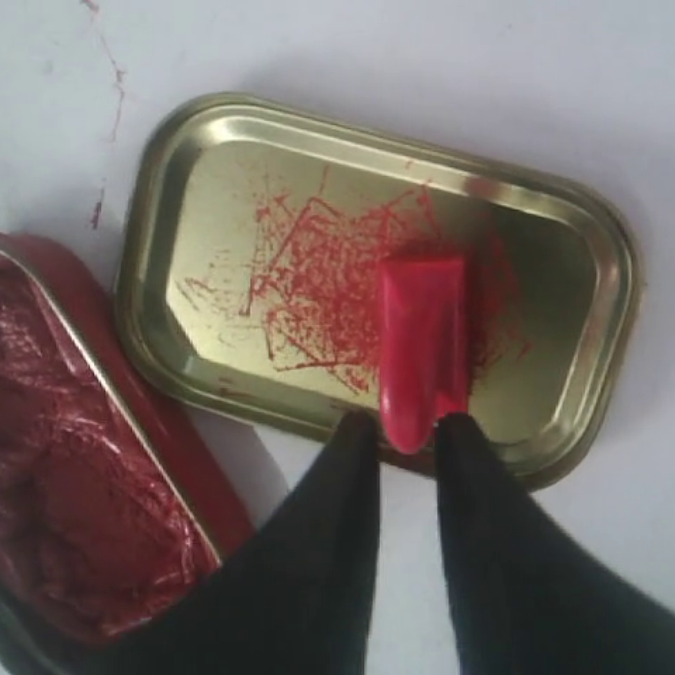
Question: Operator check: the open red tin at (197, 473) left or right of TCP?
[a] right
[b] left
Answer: [b] left

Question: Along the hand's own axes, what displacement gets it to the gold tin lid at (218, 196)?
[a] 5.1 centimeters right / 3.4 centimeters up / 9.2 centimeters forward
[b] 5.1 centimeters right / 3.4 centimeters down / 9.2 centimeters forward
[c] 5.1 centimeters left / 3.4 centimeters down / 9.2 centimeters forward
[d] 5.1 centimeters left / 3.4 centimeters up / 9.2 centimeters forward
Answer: [d] 5.1 centimeters left / 3.4 centimeters up / 9.2 centimeters forward

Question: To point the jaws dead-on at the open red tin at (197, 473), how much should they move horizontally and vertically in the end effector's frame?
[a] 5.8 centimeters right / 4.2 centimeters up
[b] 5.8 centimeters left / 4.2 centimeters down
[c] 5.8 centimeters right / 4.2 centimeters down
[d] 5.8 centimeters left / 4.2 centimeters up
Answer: [b] 5.8 centimeters left / 4.2 centimeters down

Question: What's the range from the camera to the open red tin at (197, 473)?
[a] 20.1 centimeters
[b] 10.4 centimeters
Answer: [a] 20.1 centimeters

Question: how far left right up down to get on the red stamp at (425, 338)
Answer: 0.5 centimeters right / 1.1 centimeters up

